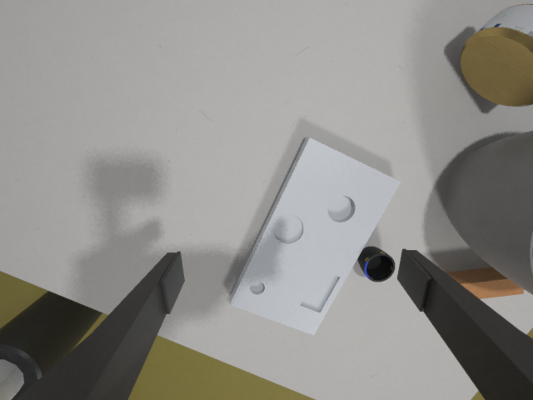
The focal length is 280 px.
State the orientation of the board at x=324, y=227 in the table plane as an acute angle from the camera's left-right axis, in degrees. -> 65
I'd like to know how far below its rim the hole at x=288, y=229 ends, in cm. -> 0.3
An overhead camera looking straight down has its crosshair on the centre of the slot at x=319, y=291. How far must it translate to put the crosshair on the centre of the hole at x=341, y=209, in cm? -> 10.3
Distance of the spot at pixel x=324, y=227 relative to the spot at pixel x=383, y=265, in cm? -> 9.4
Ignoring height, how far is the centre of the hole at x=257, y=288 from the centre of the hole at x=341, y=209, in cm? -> 13.3
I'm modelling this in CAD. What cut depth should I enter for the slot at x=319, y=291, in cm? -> 0.4
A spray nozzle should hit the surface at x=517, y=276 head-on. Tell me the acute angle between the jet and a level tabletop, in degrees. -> 3
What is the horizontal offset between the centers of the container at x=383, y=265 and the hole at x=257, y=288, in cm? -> 14.2
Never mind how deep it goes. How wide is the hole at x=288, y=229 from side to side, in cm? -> 3.5
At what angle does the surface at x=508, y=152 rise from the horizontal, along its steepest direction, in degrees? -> 82
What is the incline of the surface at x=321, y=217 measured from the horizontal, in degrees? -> 0
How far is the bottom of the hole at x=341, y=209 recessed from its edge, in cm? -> 0.8
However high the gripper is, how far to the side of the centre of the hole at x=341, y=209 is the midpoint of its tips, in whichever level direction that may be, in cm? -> 8.3
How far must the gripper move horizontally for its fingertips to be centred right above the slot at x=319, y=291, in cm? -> 13.6
